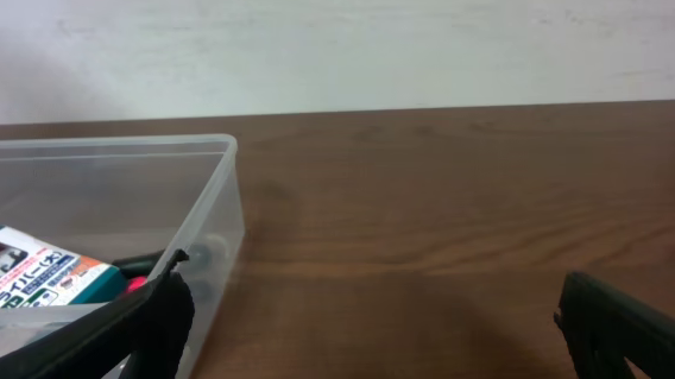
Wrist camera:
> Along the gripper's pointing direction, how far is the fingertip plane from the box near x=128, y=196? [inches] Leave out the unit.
9.4
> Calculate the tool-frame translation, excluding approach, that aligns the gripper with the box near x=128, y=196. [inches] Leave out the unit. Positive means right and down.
-9.0, 4.2
